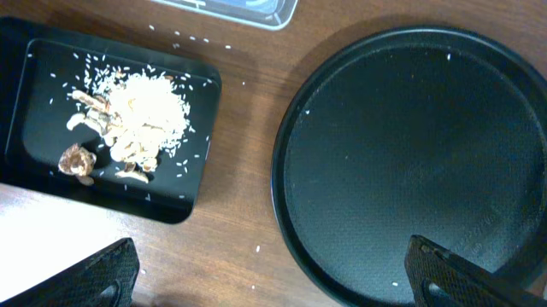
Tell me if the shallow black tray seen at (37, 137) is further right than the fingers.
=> no
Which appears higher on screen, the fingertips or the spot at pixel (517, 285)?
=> In the photo, the fingertips appear higher than the spot at pixel (517, 285).
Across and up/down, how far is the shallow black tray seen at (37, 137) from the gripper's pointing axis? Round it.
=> Go 30 centimetres to the left and 6 centimetres down.
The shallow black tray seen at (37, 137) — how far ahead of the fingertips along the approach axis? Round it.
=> I'd say 25 centimetres.
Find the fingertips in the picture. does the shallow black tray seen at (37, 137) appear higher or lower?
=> In the picture, the shallow black tray seen at (37, 137) appears higher than the fingertips.
